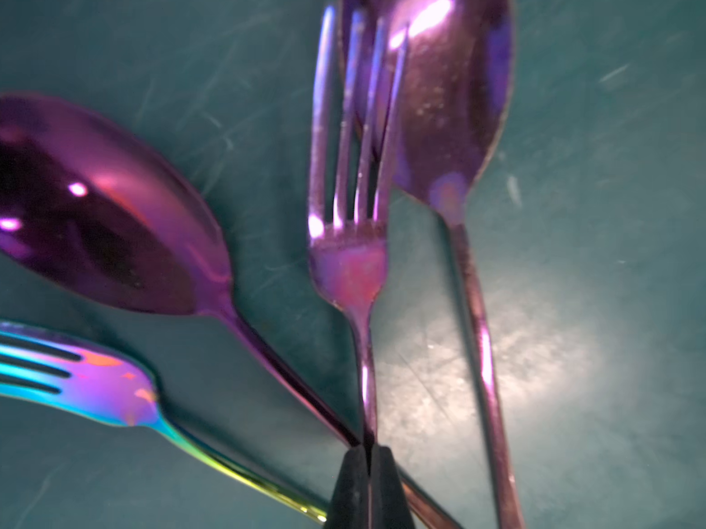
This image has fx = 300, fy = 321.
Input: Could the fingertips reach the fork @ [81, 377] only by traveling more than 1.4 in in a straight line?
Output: yes
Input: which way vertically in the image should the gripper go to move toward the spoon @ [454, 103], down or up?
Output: up
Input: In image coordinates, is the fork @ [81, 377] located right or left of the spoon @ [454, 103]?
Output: left
